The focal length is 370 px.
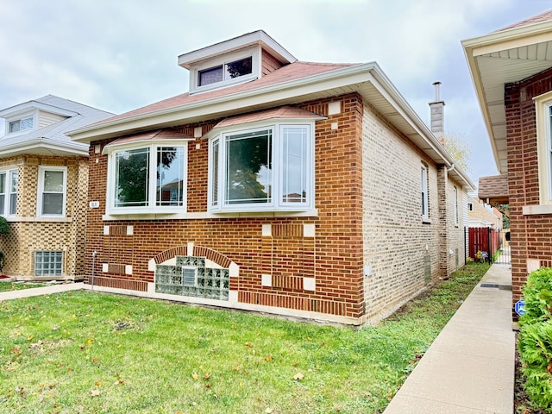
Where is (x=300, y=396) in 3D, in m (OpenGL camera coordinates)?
(0.23, -1.79, -3.47)

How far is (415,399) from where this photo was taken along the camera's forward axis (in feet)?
10.8

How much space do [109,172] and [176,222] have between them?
7.90 ft

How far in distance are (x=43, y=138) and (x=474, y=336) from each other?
11606 mm

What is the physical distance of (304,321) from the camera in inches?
243

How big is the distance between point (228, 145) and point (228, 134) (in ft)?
0.68

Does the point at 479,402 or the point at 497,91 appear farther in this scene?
the point at 497,91

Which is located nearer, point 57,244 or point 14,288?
point 14,288

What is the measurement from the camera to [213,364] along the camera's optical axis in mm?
4230

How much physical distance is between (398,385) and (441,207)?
9.72m

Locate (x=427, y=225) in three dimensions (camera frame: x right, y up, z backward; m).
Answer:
(4.39, -0.54, -10.61)

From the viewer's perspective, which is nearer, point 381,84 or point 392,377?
point 392,377

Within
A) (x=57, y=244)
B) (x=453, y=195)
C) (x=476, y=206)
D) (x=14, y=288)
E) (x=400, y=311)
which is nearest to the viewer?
(x=400, y=311)

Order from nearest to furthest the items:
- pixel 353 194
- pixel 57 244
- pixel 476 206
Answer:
pixel 353 194 < pixel 57 244 < pixel 476 206

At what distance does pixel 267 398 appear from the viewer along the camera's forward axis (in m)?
3.41

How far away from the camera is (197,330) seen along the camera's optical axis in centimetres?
559

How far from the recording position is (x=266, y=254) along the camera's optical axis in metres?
6.66

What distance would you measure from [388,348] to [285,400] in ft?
6.66

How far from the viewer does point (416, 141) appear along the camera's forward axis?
9008 millimetres

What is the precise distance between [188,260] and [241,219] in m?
1.66

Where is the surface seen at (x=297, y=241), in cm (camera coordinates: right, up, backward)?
(38, -61, -635)

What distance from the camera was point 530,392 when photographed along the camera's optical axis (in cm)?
297

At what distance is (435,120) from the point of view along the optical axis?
22.1 meters
